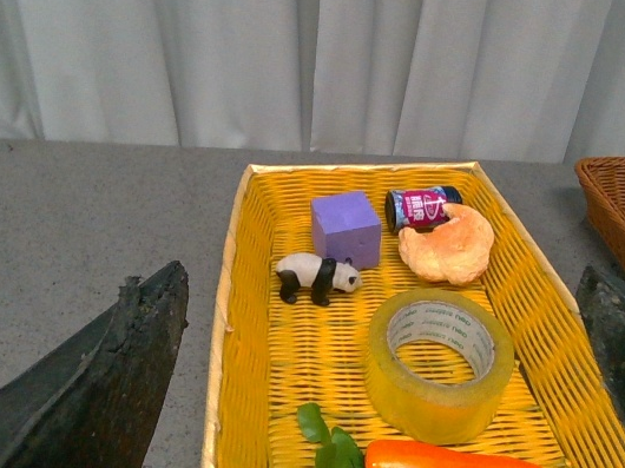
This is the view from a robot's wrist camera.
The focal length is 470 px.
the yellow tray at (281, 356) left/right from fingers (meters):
0.055 left
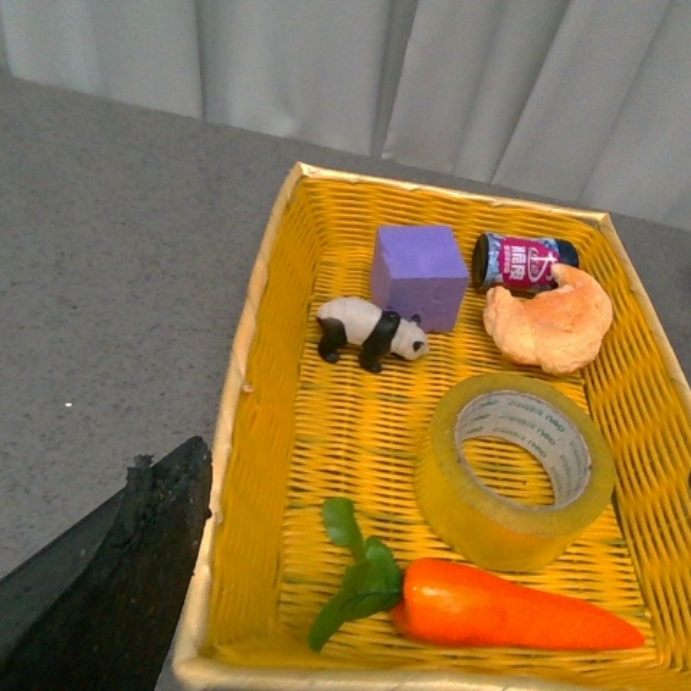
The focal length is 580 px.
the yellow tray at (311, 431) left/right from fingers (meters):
0.062 left
